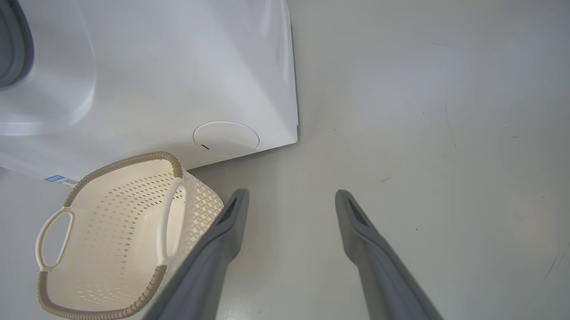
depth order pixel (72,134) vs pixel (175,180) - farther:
pixel (72,134)
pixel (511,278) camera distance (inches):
8.7
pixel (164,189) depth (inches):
16.2
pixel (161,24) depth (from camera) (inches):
7.2
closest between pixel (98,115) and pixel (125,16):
pixel (125,16)
